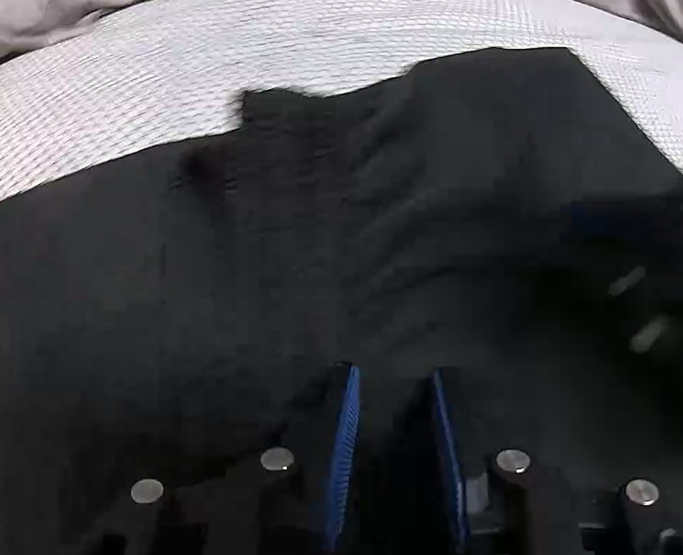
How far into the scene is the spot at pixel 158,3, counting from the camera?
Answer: Approx. 0.337 meters
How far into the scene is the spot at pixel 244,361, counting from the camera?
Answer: Approx. 0.128 meters
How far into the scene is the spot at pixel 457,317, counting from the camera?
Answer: Approx. 0.134 meters
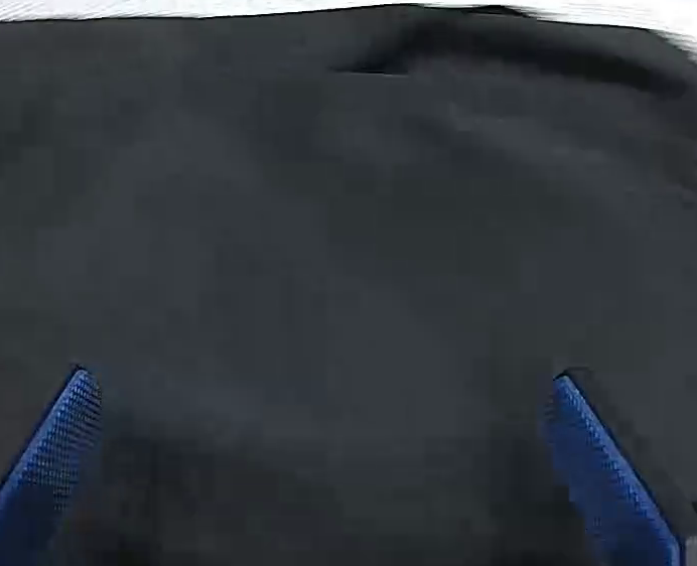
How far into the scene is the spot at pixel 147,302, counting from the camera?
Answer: Approx. 0.162 meters
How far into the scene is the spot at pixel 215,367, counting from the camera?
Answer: Approx. 0.150 meters
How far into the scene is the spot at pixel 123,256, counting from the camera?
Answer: Approx. 0.171 meters
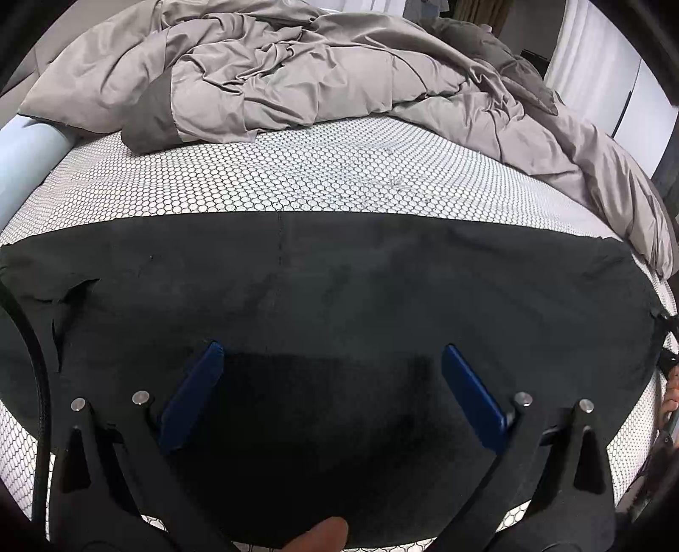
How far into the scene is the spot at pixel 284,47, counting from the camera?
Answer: Approx. 0.366 meters
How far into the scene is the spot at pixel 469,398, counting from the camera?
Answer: Approx. 0.086 meters
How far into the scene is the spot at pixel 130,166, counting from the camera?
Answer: Approx. 0.266 meters
